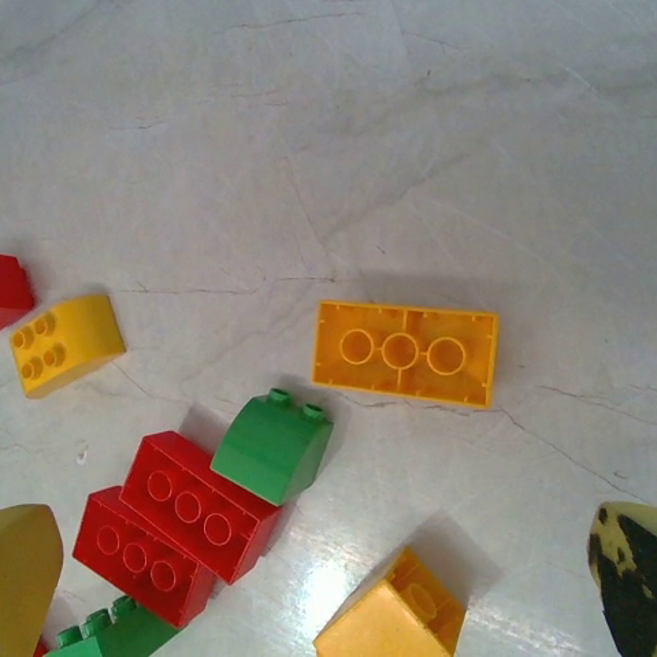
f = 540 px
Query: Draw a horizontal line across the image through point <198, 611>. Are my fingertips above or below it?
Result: above
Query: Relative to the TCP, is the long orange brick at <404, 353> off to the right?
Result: yes
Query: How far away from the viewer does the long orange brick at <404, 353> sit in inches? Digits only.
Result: 7.5
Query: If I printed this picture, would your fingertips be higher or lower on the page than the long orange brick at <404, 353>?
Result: lower
